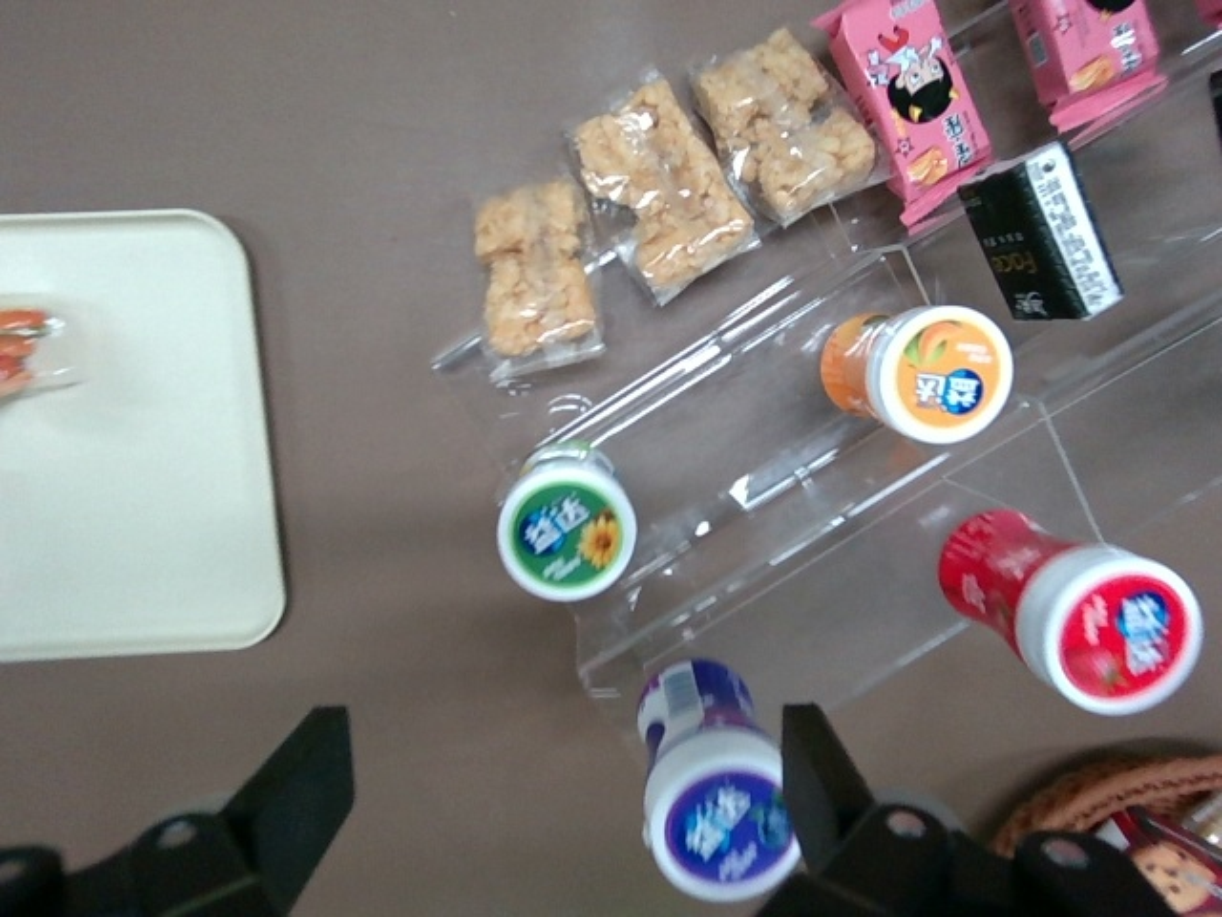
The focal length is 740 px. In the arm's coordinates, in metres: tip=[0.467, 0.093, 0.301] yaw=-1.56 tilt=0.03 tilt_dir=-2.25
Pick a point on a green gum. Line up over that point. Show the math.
Green gum: at (566, 535)
Going straight down, the gripper lands at: (589, 542)
Error right in the image ~ -0.009 m
Error up in the image ~ 0.003 m
Image right, in the arm's axes = (cos(yaw), sin(yaw)) = (cos(-1.56), sin(-1.56)) = (0.011, -1.000)
Image up, in the arm's axes = (-sin(yaw), cos(yaw)) = (1.000, 0.011)
Move = error right * image right + error up * image up = -0.009 * (0.011, -1.000) + 0.003 * (1.000, 0.011) = (0.003, 0.009) m
Target = tip + move = (0.467, 0.093) + (0.003, 0.009) = (0.470, 0.102) m
Length of the move = sqrt(0.003**2 + 0.009**2) = 0.009 m
Lined up before moving (within 0.02 m)? 0.009 < 0.02, so yes
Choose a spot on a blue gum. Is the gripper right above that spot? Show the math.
Blue gum: at (716, 803)
Going straight down, the gripper lands at: (589, 542)
Error right in the image ~ 0.042 m
Error up in the image ~ -0.075 m
Image right, in the arm's axes = (cos(yaw), sin(yaw)) = (cos(-1.56), sin(-1.56)) = (0.011, -1.000)
Image up, in the arm's axes = (-sin(yaw), cos(yaw)) = (1.000, 0.011)
Move = error right * image right + error up * image up = 0.042 * (0.011, -1.000) + (-0.075) * (1.000, 0.011) = (-0.075, -0.043) m
Target = tip + move = (0.467, 0.093) + (-0.075, -0.043) = (0.392, 0.050) m
Length of the move = sqrt((-0.075)**2 + (-0.043)**2) = 0.086 m
Lined up (within 0.02 m)? 0.086 >= 0.02, so no
